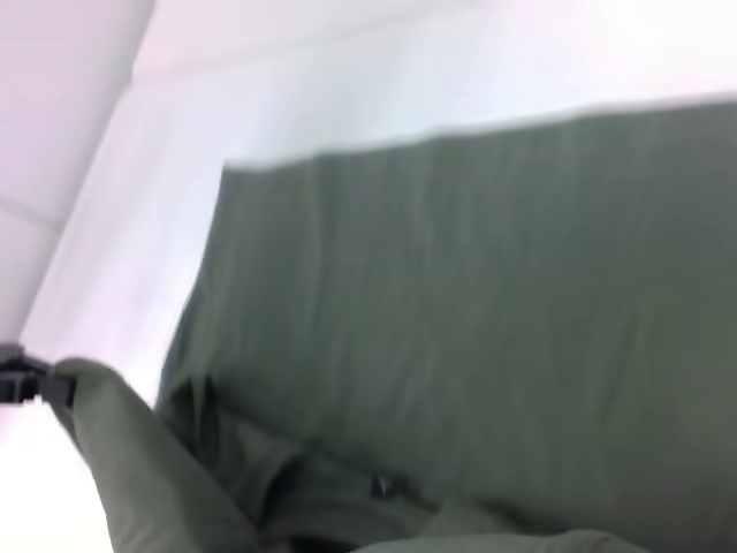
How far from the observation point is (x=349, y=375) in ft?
1.496

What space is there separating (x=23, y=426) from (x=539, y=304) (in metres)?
0.624

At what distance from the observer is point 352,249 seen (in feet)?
1.649

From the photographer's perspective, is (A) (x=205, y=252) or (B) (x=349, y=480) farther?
(A) (x=205, y=252)

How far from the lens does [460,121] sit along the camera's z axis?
476 mm

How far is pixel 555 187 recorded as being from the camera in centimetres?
40.5

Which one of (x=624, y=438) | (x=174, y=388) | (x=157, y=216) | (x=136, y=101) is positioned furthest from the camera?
(x=136, y=101)

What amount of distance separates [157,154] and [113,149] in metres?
0.120

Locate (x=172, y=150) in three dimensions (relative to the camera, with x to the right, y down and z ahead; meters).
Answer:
(-0.221, -0.139, 0.762)

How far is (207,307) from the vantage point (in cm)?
59.8

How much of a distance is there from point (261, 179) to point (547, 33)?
27.5 centimetres

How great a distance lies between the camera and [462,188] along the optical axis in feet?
1.477

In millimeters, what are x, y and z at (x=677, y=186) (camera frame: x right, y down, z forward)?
(153, -47, 356)

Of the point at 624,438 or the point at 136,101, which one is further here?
the point at 136,101

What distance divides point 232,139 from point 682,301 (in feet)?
1.555

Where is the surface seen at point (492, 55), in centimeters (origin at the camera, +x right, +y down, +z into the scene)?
(7.9, -15.1, 47.7)

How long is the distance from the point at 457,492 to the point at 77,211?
2.237 feet

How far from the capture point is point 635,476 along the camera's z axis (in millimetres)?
314

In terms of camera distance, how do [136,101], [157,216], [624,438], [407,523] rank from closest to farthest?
[624,438]
[407,523]
[157,216]
[136,101]

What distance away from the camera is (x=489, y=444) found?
14.74 inches

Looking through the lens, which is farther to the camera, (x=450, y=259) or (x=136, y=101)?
(x=136, y=101)

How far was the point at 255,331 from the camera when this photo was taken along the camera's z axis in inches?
21.22

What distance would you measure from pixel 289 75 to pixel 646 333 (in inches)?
17.07
